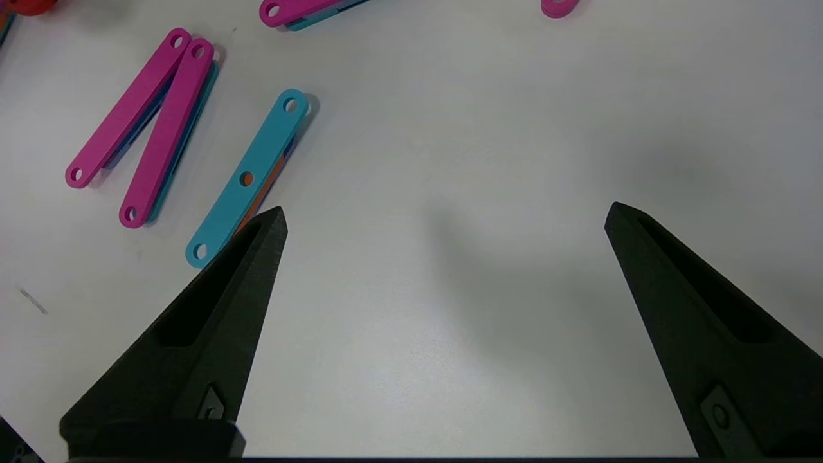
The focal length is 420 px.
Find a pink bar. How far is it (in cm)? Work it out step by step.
Position in the image: (155, 74)
Endpoints: (70, 187), (187, 32)
Span in the image = sqrt((187 - 70)**2 + (187 - 32)**2) = 194 px
Actual span ~ 12.9 cm
Distance = focal length * actual span / span in the image = 420 * 12.9 / 194 = 27.9 cm
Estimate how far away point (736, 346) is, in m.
0.073
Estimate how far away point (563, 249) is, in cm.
20.4
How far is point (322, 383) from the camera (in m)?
0.224
